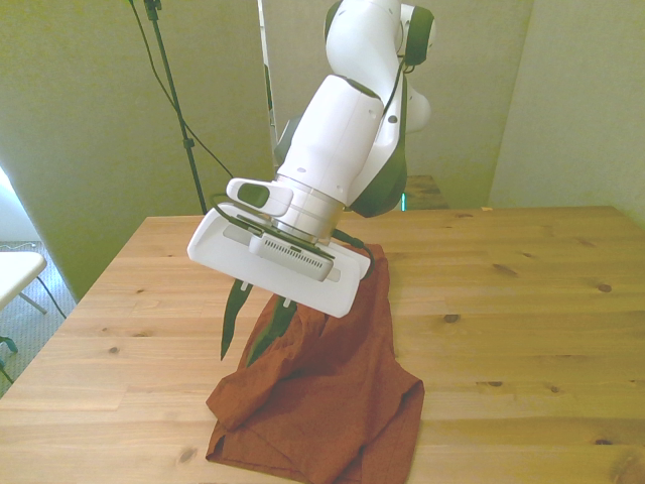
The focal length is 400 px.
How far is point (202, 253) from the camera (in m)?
0.434
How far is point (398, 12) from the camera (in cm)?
62.7
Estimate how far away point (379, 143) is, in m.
0.573
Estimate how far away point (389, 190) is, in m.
0.515
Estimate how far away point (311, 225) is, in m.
0.428
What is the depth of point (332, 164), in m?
0.423
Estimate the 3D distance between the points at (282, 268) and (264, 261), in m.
0.022
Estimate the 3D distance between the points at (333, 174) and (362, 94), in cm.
9.1
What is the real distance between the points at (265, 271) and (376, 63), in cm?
36.3
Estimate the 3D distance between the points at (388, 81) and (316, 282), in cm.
33.3
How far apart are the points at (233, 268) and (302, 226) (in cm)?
9.4
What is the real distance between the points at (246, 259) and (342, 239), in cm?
11.5
